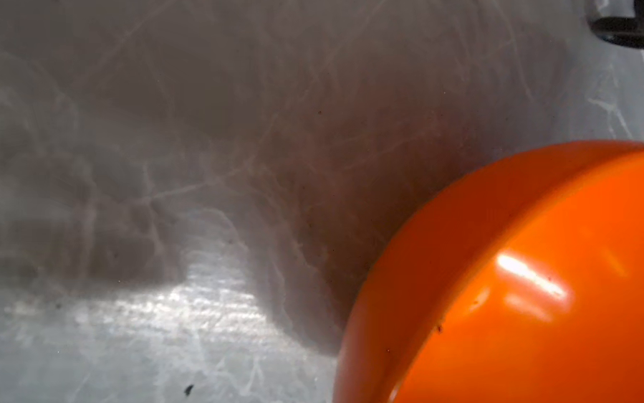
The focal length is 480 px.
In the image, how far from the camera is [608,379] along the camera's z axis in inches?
5.54

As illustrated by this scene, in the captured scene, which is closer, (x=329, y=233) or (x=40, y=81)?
(x=40, y=81)

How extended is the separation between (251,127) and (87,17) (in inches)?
1.50

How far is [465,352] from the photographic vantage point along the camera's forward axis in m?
0.146

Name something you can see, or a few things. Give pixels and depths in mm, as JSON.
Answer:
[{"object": "plain glossy orange bowl", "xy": [563, 342], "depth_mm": 146}]

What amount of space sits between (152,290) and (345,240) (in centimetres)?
5.1

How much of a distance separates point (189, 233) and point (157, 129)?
2.5 cm

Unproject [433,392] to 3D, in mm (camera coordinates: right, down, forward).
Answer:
(33, 52, 142)

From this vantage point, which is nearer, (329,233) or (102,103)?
(102,103)

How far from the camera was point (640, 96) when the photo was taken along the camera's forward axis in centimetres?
16.1

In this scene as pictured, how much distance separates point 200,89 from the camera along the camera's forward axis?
0.107 meters

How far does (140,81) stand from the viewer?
0.102 meters

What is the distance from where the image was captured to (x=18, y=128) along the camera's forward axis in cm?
9.7

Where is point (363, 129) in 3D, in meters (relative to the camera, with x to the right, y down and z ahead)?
(0.011, -0.018, 0.125)

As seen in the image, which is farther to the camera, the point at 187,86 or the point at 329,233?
the point at 329,233

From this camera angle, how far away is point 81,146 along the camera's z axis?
0.336 ft

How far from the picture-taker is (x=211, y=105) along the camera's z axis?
4.28 inches

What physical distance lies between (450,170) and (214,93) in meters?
0.071
